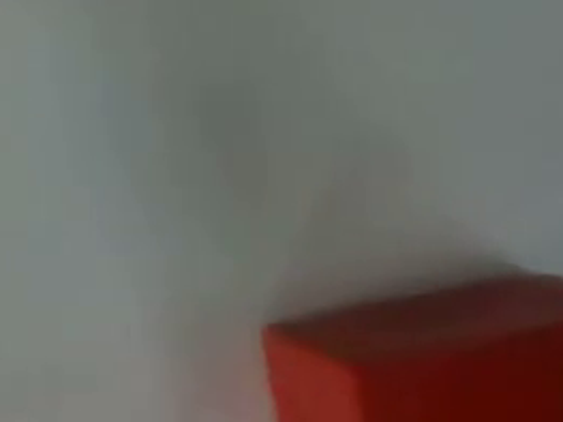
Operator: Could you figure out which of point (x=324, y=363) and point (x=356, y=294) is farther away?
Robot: Point (x=356, y=294)
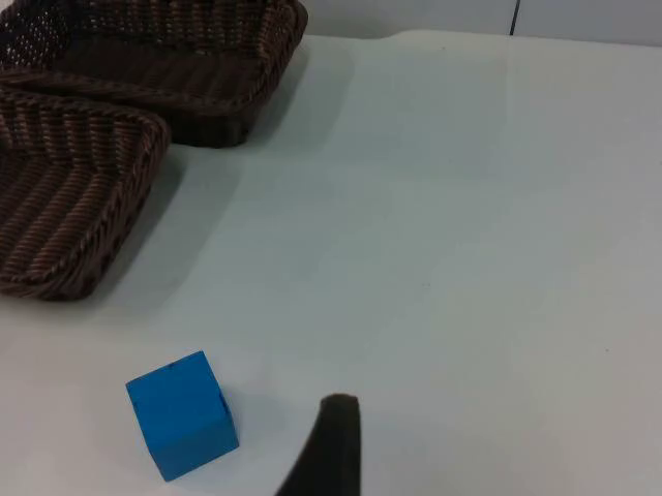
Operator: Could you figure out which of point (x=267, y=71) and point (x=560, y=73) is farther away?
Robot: Point (x=560, y=73)
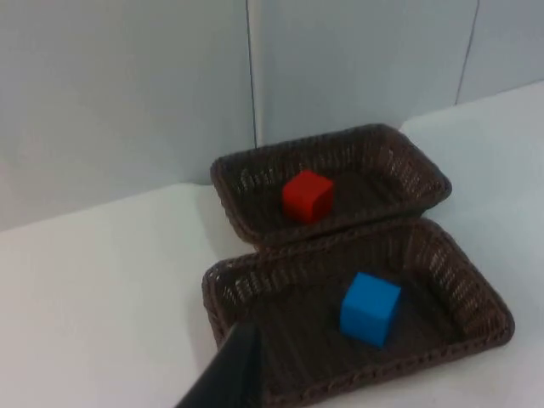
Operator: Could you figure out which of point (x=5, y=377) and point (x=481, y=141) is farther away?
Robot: Point (x=481, y=141)
